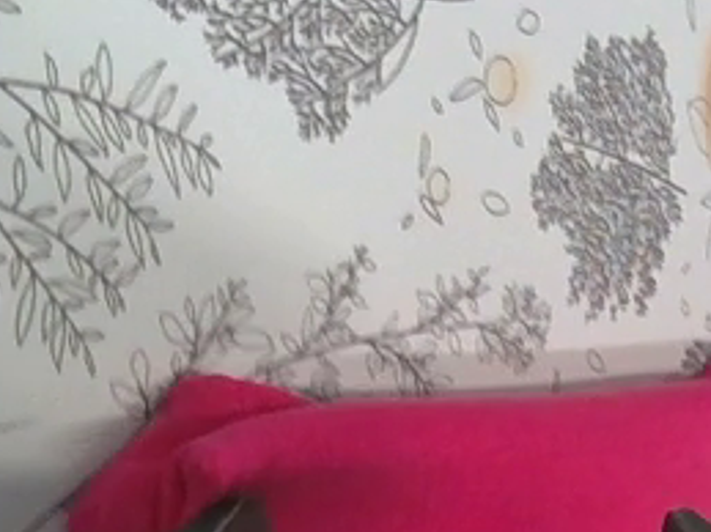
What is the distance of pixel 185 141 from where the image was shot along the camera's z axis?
0.156 metres

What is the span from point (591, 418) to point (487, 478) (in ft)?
0.100

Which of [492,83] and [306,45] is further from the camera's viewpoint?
[492,83]

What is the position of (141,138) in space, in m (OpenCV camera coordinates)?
(-0.028, -0.017, 0.151)

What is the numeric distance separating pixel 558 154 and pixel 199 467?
10.8 cm

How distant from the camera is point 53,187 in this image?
0.469ft

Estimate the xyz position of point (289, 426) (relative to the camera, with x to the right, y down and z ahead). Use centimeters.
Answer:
(-0.9, 2.3, 15.4)

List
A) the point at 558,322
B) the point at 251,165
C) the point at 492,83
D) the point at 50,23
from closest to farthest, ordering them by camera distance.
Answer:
1. the point at 50,23
2. the point at 251,165
3. the point at 492,83
4. the point at 558,322

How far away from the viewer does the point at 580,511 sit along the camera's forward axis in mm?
195

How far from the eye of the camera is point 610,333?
9.34 inches

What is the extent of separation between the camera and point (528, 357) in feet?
0.711

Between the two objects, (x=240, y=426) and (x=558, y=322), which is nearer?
(x=240, y=426)

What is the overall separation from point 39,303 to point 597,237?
0.419 ft

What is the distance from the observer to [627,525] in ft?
0.674

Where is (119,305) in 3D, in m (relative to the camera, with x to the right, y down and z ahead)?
(-0.032, 0.006, 0.150)

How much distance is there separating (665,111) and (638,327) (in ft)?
0.164

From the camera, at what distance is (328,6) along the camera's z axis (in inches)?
6.82

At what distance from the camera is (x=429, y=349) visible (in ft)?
0.641

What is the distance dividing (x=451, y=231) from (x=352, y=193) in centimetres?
2.6

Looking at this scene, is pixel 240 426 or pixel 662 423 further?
pixel 662 423

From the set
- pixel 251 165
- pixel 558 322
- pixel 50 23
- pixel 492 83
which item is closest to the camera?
pixel 50 23

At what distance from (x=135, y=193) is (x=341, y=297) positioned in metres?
0.042

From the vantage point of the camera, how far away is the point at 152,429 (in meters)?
0.153
